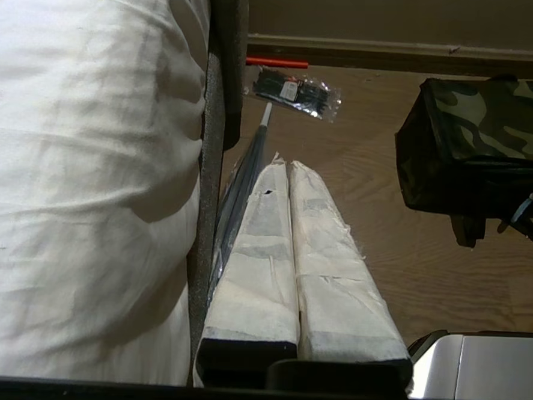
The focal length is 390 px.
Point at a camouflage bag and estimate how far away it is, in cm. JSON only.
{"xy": [508, 141], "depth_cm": 66.9}
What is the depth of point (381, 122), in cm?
90.0
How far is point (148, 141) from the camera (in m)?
0.27
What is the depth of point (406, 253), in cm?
77.2
